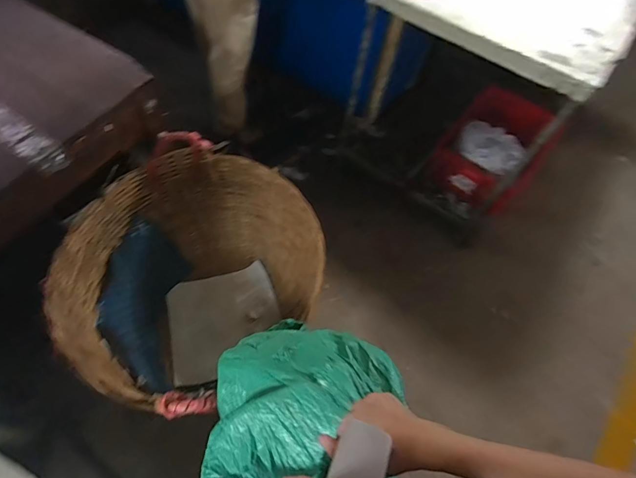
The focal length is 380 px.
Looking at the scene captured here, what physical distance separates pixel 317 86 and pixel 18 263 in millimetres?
1585

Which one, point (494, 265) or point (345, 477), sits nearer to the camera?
point (345, 477)

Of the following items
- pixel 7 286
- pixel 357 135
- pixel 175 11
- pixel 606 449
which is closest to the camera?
pixel 7 286

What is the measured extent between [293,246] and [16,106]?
0.90 m

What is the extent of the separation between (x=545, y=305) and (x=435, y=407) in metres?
0.68

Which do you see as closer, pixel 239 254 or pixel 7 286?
pixel 7 286

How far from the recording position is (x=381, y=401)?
0.48m

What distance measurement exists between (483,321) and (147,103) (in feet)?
4.95

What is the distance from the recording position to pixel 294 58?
6.450 feet

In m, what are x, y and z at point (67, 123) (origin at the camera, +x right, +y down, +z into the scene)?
(-0.651, -0.301, 0.937)

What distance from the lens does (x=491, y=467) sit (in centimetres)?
40.6

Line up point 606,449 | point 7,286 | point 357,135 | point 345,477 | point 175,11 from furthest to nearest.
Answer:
point 175,11 > point 357,135 > point 606,449 > point 7,286 > point 345,477

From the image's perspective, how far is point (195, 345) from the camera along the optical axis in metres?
1.52

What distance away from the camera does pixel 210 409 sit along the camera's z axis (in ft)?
2.44

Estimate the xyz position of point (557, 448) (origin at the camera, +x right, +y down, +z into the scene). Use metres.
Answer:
(0.877, 0.775, 1.473)

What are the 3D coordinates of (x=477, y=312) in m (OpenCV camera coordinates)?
(0.659, 0.309, 1.652)

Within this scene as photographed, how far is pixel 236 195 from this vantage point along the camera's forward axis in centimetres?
134.8

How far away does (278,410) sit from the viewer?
56.3cm

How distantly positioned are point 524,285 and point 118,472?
1.74 meters

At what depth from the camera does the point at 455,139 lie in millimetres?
2040

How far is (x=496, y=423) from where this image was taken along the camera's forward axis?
1476 millimetres

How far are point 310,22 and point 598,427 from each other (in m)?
2.08
